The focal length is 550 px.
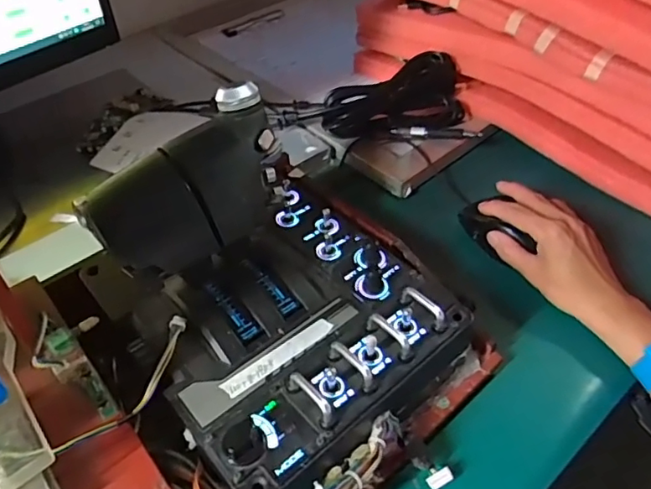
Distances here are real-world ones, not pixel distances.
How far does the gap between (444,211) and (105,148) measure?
0.357m

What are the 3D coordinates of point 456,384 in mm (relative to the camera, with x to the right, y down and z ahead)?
(91, 96, 390)

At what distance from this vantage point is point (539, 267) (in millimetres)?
435

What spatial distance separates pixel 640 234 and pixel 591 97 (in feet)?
0.480

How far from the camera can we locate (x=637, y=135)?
48.9 cm

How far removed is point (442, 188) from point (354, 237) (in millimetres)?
182

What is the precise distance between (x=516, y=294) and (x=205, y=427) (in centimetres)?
26.9

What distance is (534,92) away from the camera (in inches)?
21.64

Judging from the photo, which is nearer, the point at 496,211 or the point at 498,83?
the point at 496,211

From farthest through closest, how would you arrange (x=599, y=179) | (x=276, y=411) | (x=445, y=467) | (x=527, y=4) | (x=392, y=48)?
(x=392, y=48) → (x=599, y=179) → (x=527, y=4) → (x=445, y=467) → (x=276, y=411)

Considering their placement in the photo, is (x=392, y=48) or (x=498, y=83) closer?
(x=498, y=83)

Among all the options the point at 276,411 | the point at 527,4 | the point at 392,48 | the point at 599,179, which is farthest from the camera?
the point at 392,48

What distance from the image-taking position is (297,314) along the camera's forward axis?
0.369 m

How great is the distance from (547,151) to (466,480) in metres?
0.351

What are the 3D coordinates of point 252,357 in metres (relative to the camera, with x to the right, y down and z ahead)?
(-0.045, 0.070, 0.347)

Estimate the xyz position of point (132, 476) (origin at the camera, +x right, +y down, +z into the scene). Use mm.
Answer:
(-99, 119, 290)

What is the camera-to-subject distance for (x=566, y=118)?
1.751ft

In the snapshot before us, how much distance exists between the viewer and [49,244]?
501mm

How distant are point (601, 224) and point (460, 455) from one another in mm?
313

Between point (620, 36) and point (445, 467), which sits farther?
point (620, 36)

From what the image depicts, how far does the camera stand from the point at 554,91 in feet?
1.726

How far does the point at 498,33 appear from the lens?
0.533 meters

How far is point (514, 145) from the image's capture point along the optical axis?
58.7cm
